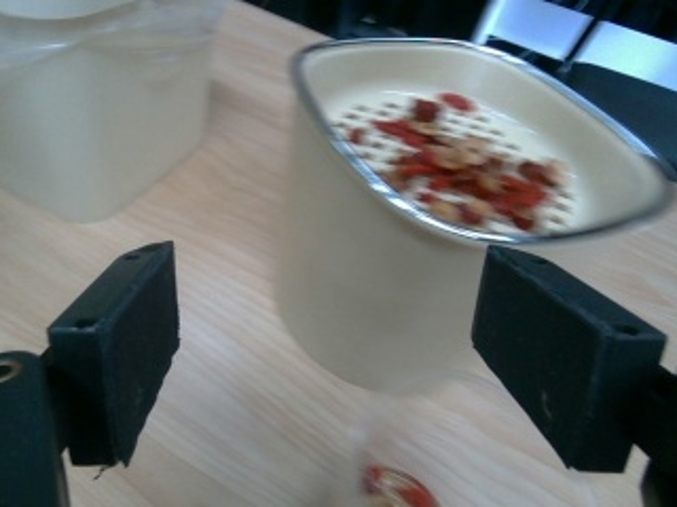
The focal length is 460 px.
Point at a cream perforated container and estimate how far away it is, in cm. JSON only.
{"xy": [379, 263], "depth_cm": 17.3}
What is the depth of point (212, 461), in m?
0.208
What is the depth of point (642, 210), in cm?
16.8
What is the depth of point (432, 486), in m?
0.214
